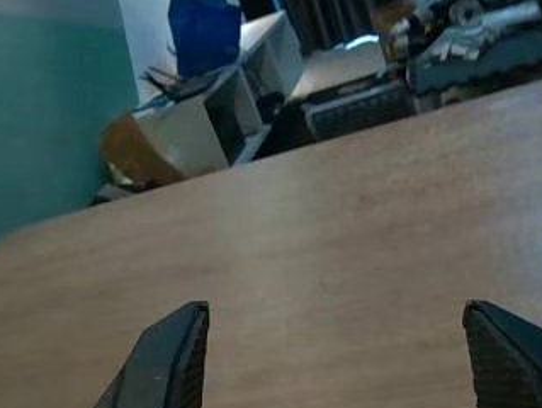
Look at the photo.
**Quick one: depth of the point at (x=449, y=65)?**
1.60m

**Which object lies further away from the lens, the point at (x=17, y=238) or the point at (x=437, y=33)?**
the point at (x=437, y=33)

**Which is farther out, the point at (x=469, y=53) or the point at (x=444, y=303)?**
the point at (x=469, y=53)

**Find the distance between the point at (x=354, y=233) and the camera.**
0.45m

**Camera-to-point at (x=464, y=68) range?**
1.57m

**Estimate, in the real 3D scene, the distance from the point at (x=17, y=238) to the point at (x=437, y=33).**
1.33m

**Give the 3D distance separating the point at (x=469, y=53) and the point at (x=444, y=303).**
1.34m

